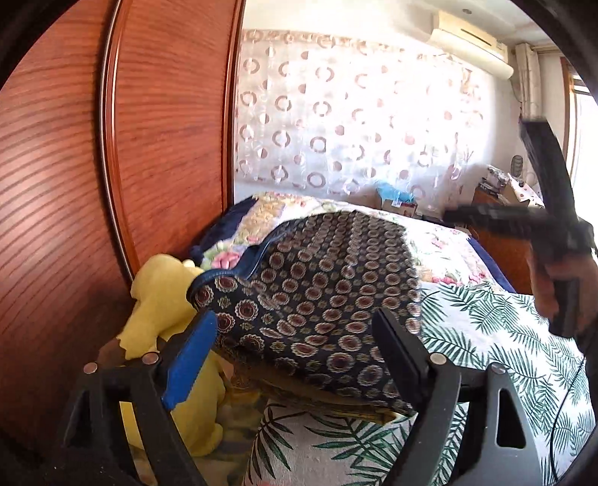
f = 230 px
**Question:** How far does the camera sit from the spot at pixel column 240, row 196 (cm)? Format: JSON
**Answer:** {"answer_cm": 214.8}

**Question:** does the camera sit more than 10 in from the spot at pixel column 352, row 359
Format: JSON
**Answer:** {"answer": false}

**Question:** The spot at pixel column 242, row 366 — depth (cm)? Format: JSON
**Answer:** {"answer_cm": 15.2}

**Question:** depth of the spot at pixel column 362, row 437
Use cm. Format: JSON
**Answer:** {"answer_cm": 14.6}

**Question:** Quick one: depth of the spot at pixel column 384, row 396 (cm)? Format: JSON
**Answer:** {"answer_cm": 11.7}

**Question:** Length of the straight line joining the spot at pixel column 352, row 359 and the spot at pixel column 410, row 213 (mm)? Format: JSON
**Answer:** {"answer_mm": 1844}

